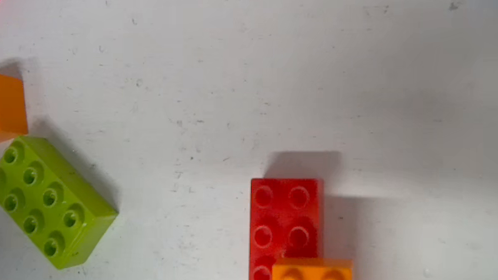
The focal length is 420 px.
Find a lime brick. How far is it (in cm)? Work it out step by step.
Position in the image: (50, 202)
Edges: (3, 154), (94, 247)
Size in pixels = sqrt((94 - 3)**2 + (247 - 154)**2) = 130 px
Physical size ~ 6.6 cm
Depth = focal length * physical size / size in pixels = 420 * 6.6 / 130 = 21.3 cm
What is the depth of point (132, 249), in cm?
22.3
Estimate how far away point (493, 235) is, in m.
0.189
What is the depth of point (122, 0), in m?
0.242
